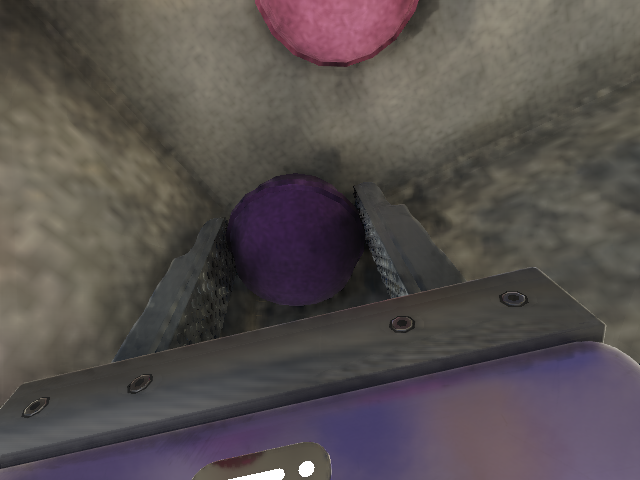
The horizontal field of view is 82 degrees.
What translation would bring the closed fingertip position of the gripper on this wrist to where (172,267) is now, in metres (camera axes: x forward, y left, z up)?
(-0.045, 0.043, -0.019)

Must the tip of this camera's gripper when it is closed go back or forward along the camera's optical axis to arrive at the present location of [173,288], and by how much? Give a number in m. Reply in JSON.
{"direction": "back", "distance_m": 0.062}

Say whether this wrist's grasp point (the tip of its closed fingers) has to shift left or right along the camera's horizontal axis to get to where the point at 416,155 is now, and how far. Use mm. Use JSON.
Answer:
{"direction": "right", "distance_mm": 69}

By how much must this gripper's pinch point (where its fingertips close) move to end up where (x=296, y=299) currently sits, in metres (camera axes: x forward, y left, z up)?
(-0.029, -0.003, -0.034)

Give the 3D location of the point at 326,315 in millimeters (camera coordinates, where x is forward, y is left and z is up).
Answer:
(76, -1, -15)

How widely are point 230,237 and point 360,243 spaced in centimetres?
5.9

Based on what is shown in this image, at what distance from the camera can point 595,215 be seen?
0.152 m

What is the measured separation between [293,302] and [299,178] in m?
0.053

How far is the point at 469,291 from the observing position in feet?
0.237

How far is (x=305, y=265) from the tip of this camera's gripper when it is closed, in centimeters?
4.6

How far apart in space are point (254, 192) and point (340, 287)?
0.182ft

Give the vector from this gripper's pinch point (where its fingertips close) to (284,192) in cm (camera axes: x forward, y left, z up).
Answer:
(-3.5, 0.2, 1.1)

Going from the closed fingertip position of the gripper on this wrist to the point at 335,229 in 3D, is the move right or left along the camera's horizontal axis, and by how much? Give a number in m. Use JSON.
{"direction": "right", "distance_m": 0.019}

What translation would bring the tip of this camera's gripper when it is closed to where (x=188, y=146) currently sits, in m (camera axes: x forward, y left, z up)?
(0.024, 0.062, 0.044)

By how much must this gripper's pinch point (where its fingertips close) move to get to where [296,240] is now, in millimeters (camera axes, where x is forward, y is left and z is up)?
(-42, -4, -9)

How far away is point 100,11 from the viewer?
0.548 feet

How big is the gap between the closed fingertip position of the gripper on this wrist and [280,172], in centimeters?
4.9

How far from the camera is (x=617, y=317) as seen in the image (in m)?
0.123

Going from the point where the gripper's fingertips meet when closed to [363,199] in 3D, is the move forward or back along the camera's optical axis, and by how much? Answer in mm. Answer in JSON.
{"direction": "back", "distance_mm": 26}

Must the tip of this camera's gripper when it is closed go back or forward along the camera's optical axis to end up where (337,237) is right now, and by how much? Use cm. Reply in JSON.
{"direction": "back", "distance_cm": 3.7}
